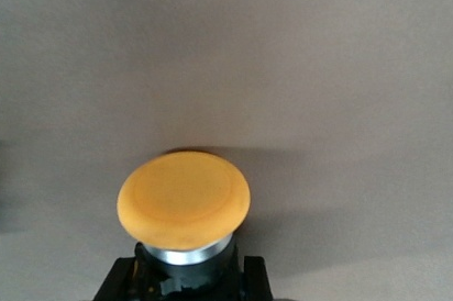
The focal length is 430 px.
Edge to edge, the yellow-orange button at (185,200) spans 1.5 inches.
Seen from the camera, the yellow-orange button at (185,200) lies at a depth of 4.8 inches.
